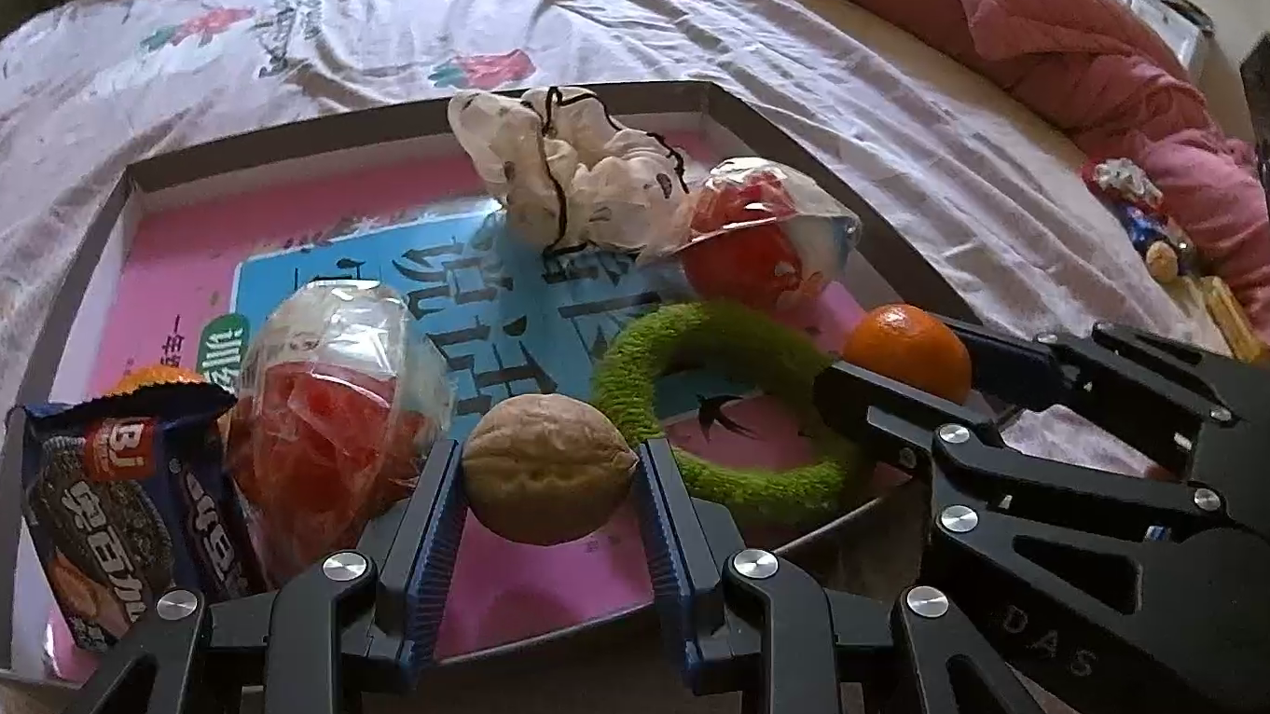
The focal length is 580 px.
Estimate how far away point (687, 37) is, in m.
0.42
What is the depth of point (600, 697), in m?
0.11
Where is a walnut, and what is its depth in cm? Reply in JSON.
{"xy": [549, 478], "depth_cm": 10.3}
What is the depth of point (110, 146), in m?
0.27
